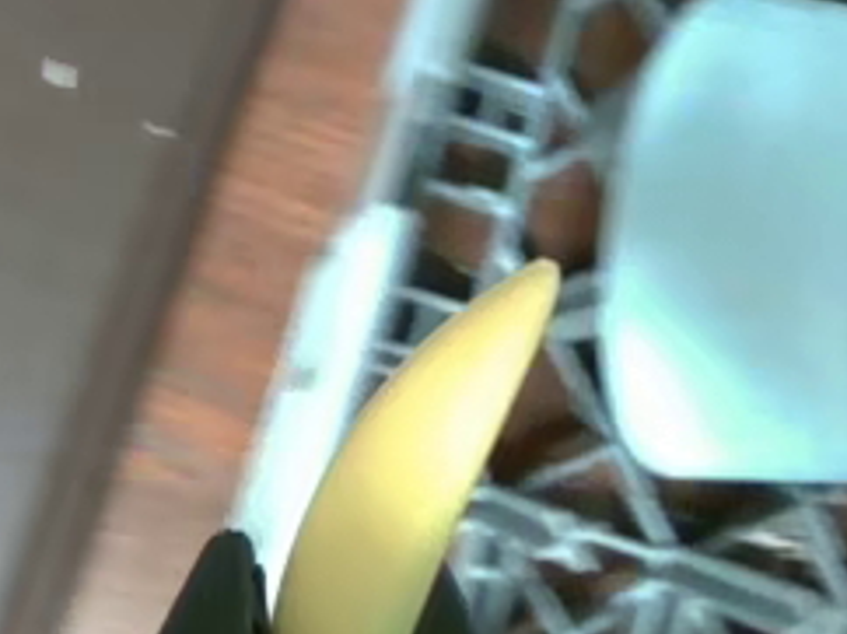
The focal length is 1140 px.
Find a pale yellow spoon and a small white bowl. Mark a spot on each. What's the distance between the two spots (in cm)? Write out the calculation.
Pale yellow spoon: pixel (407, 464), depth ≈ 9.1 cm
Small white bowl: pixel (803, 211), depth ≈ 21.9 cm
Difference across the image ≈ 9.2 cm
Depth difference = 21.9 - 9.1 = 12.8 cm
Straight-line distance = sqrt(difference across the image^2 + depth difference^2) = sqrt(9.2^2 + 12.8^2) = 15.8 cm
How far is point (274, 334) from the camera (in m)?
0.323
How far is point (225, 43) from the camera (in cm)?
33.7
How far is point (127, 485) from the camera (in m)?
0.313
